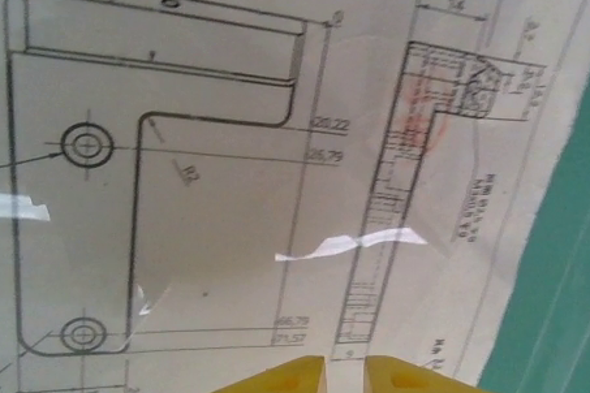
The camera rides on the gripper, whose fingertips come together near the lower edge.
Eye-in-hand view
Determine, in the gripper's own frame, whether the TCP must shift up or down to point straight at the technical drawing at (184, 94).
up

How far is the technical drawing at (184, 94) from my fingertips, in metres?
~0.06 m

